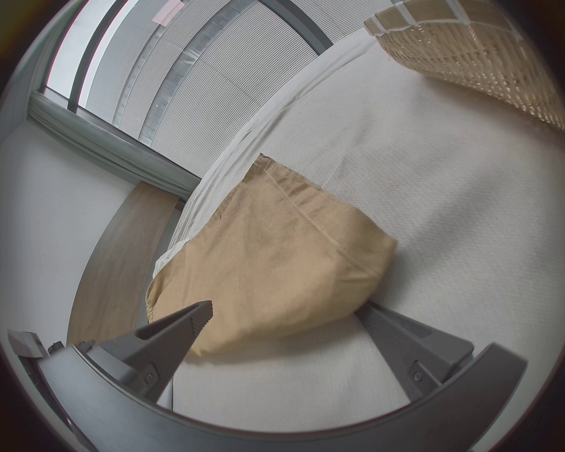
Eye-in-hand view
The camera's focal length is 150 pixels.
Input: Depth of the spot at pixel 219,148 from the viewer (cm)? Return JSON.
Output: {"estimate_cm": 107.6}
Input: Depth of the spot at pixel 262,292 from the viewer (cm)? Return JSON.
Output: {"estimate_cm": 9.6}
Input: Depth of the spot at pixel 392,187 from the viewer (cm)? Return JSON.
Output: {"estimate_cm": 7.9}
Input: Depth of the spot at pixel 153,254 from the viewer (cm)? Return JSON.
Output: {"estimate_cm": 82.6}
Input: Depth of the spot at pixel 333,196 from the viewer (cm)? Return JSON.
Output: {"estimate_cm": 10.8}
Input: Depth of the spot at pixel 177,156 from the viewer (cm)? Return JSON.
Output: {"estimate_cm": 105.3}
